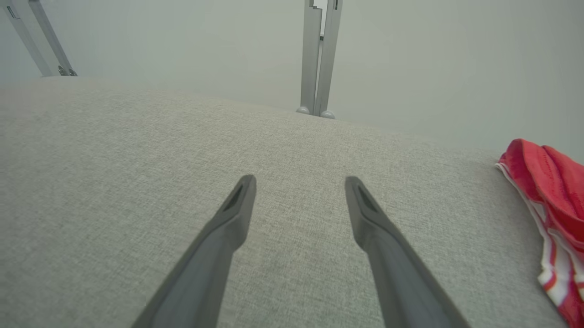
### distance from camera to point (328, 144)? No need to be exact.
It's roughly 24 cm from the lens.

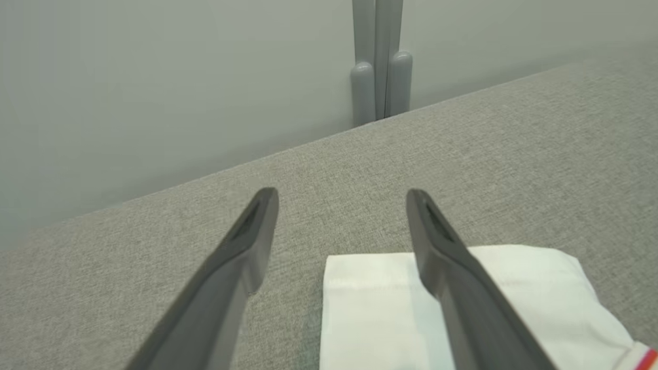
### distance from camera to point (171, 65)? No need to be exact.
It's roughly 42 cm from the lens.

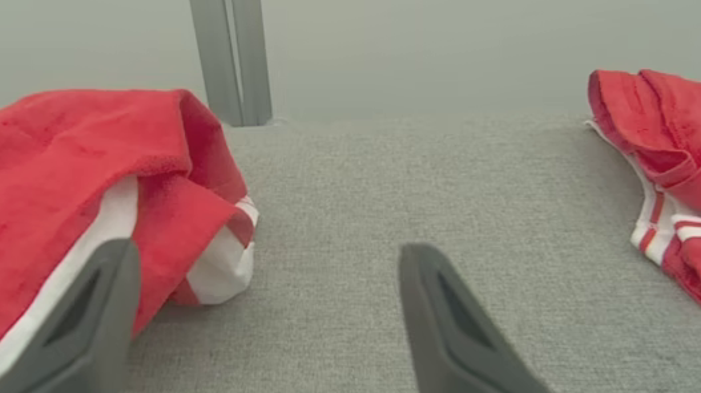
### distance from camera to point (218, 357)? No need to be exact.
It's roughly 25 cm from the lens.

